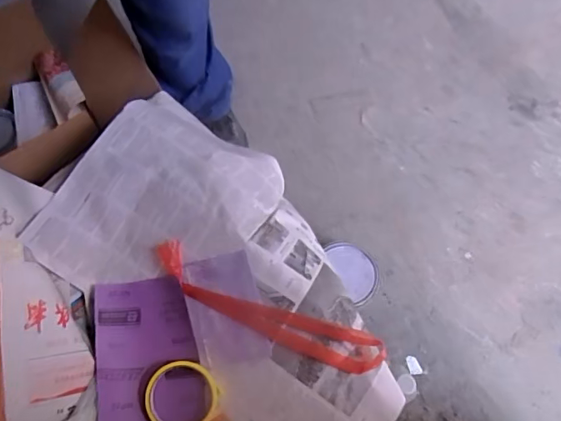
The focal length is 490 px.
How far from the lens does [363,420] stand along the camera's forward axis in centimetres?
59.0

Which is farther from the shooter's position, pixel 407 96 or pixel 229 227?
pixel 407 96

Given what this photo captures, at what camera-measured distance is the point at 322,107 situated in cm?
121.6

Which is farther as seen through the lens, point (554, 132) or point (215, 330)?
point (554, 132)

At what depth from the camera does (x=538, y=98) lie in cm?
123.5

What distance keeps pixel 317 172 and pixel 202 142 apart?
46.7 cm

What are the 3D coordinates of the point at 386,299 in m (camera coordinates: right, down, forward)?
(0.225, 0.190, 1.053)

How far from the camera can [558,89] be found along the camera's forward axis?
1.248 meters

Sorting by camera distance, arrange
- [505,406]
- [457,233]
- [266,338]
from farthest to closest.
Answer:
[457,233]
[505,406]
[266,338]

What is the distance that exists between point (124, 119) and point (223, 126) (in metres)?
0.392

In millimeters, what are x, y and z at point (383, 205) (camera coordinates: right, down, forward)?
(234, -11, 1132)

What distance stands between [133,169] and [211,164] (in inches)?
4.36

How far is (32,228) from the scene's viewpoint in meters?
0.666

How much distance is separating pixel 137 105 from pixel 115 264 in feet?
0.808

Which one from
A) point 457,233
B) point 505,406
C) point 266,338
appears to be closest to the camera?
point 266,338

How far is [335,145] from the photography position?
118.9 cm

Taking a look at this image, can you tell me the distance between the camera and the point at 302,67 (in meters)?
1.256

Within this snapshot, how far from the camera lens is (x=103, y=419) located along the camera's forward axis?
579 millimetres

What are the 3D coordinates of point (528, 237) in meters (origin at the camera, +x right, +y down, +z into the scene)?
(0.566, 0.062, 1.146)

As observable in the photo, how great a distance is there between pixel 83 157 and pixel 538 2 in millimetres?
1244

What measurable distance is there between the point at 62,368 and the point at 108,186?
0.254 meters

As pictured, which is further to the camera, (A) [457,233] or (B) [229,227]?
(A) [457,233]

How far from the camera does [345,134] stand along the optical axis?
3.926ft
